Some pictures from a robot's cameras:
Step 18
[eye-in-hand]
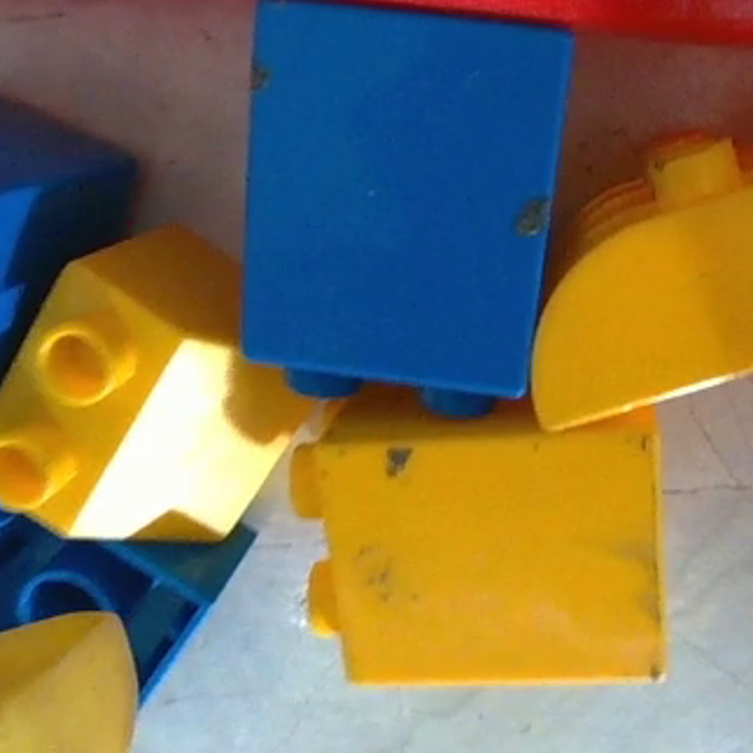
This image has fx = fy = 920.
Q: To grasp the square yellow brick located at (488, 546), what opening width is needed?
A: 3.8 centimetres
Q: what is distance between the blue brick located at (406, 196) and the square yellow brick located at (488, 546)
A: 4.0 centimetres
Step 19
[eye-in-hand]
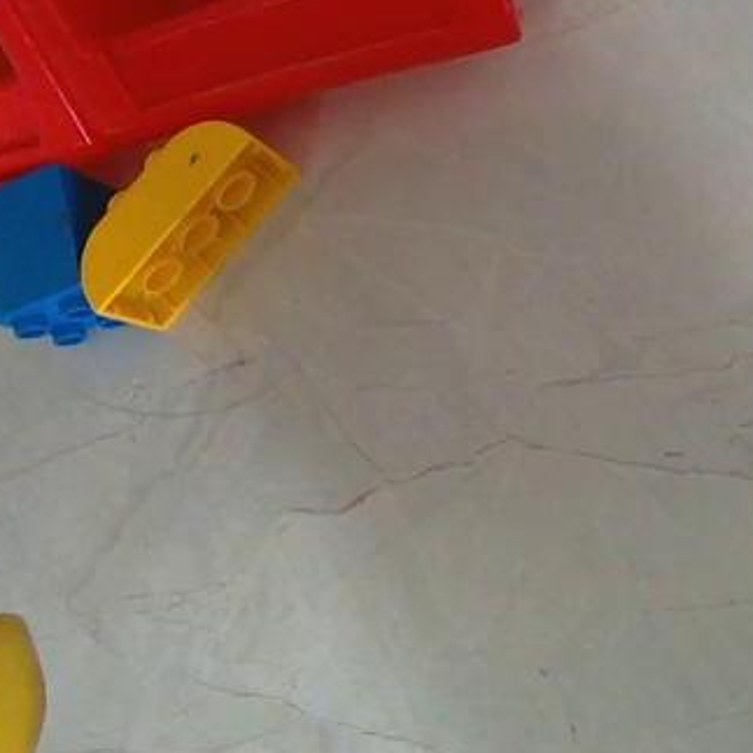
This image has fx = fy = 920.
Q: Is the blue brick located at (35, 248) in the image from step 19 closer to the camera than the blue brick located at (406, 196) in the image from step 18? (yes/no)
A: no
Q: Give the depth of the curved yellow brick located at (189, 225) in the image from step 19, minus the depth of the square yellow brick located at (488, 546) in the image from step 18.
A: 14.8 centimetres
